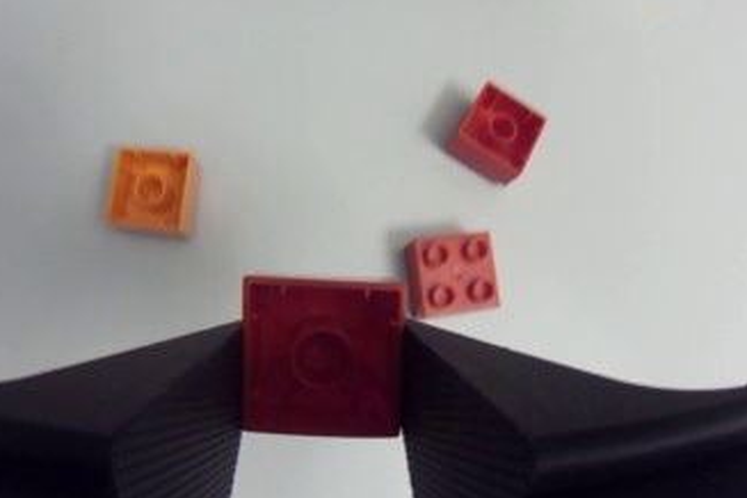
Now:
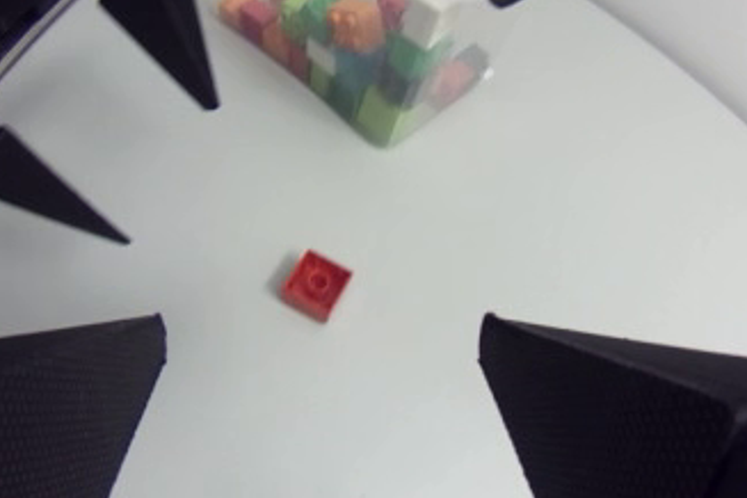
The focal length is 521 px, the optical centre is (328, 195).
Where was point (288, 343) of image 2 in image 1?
[457, 209]
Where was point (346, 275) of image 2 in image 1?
[538, 122]
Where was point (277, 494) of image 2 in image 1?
hidden
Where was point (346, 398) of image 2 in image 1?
[527, 288]
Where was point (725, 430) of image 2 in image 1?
on the gripper
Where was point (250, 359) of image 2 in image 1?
[405, 233]
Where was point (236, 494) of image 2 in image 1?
hidden
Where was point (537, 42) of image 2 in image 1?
out of view
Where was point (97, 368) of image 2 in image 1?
on the gripper
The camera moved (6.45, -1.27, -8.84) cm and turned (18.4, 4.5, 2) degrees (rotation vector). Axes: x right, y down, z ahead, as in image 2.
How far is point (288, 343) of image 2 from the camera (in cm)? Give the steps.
Match in image 1: (457, 209)
Lens distortion: small
With the camera's turn undone = (457, 209) rotated by (-18.4, -4.5, -2) degrees = (424, 378)
Parallax in x = 424 - 288 = 136 px
Pixels from centre = 424 - 328 = 96 px
Depth = (focal length * move right - pixels from centre * move ahead) / parallax = (521 * 6.45 - 96 * (-8.84)) / 136 = (3360.45 - (-848.64)) / 136 = 4209.09 / 136 = 30.9 cm
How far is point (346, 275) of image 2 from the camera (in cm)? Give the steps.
Match in image 1: (538, 122)
Lens distortion: too large to triangulate
Depth ≈ 31.3 cm
